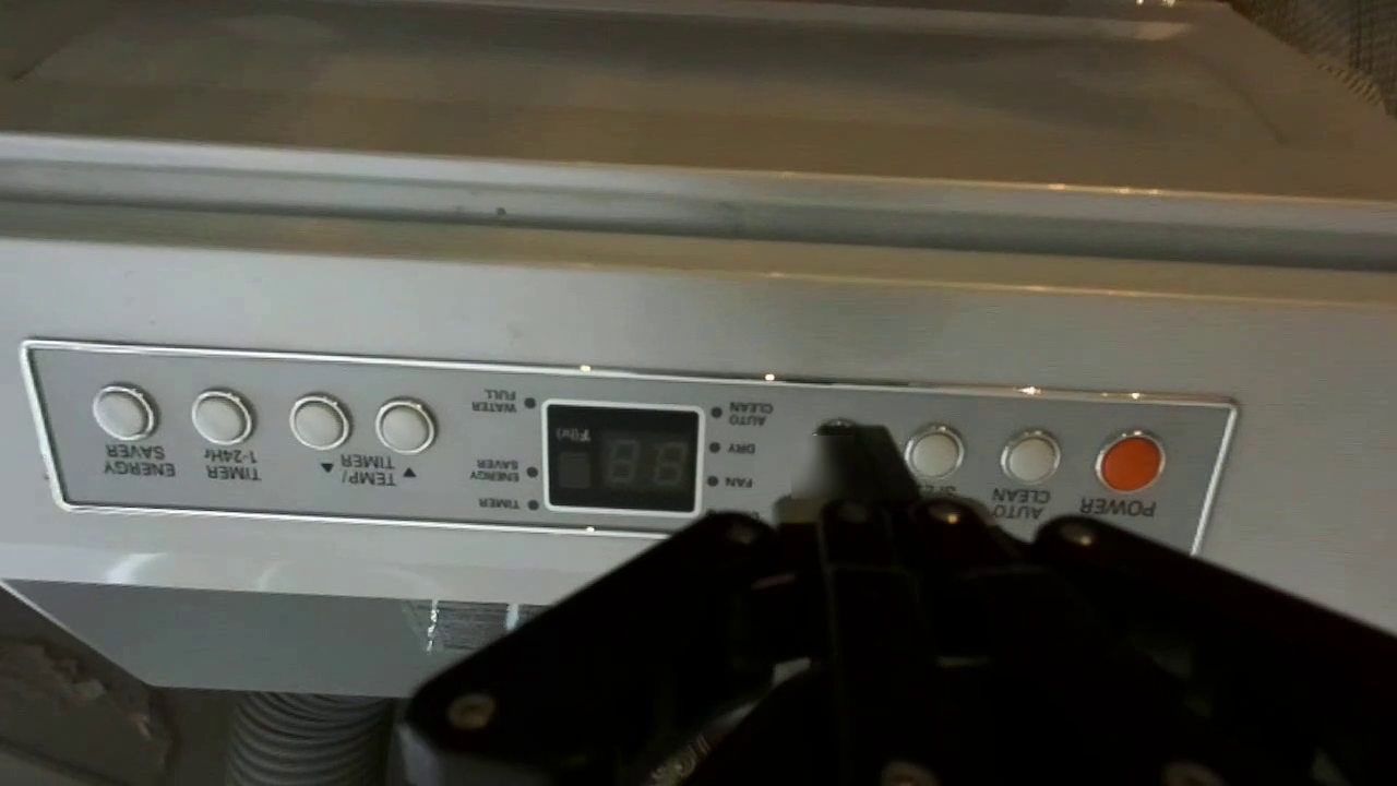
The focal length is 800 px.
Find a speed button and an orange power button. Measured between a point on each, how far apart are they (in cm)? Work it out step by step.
Speed button: at (936, 451), depth ~ 21.3 cm
Orange power button: at (1131, 463), depth ~ 21.2 cm
Offset across the image ~ 5.1 cm
Depth offset = 21.3 - 21.2 = 0.1 cm
Total distance = sqrt(offset across the image**2 + depth offset**2) = sqrt(5.1**2 + 0.1**2) = 5.1 cm
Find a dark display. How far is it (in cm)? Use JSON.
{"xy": [621, 457], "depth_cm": 21.4}
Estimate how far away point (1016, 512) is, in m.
0.219
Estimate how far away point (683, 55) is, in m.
0.258
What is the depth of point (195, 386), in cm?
20.9
